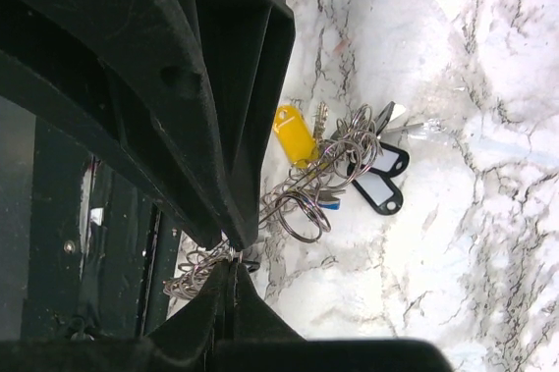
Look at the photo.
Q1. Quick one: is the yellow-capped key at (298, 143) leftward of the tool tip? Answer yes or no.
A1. no

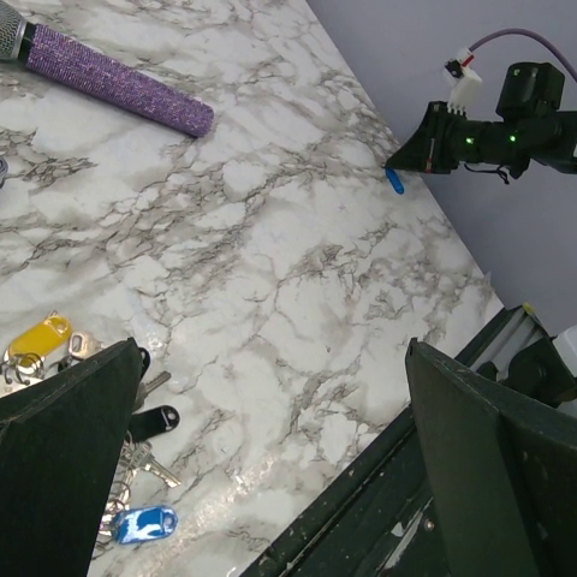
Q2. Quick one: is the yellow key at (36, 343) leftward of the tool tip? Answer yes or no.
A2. yes

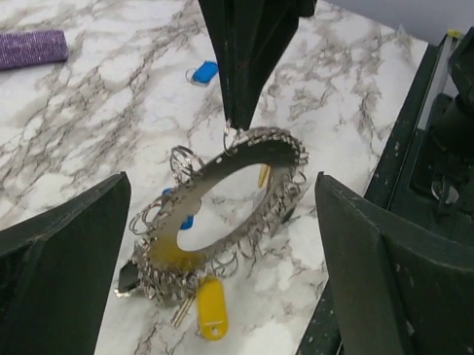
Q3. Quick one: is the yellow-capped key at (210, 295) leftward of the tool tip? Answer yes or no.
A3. yes

